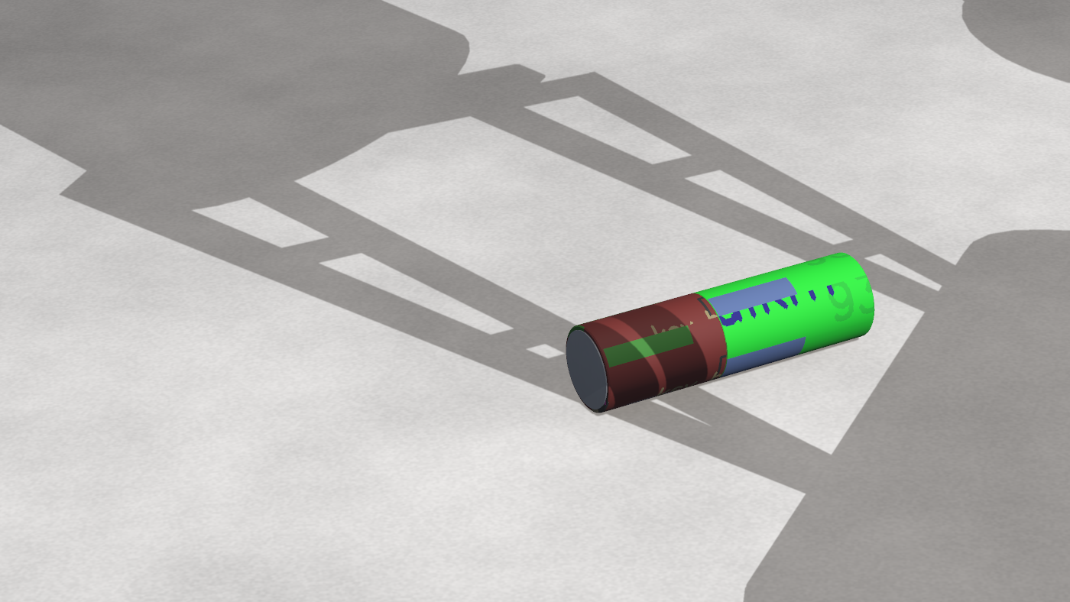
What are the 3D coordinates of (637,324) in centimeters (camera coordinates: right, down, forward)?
(1.6, 0.4, 42.3)

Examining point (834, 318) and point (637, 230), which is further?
point (637, 230)

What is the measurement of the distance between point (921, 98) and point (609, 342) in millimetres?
143

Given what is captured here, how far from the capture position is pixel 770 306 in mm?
430

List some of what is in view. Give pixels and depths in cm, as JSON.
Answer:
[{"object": "battery", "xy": [718, 331], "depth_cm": 42.6}]

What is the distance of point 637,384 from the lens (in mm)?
421

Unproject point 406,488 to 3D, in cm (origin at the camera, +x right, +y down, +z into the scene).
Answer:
(-1.9, 2.8, 40.7)

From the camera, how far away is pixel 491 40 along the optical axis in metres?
0.58

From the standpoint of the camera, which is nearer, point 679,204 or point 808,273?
point 808,273

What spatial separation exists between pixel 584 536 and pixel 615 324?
4.3cm

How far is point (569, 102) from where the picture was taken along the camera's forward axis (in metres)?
0.54

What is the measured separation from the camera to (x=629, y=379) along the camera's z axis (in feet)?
1.38

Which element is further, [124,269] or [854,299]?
[124,269]

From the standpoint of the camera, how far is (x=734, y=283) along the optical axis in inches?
17.10

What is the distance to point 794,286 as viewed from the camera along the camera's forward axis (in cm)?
43.4

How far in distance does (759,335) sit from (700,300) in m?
0.01

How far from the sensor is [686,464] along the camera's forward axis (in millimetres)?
411
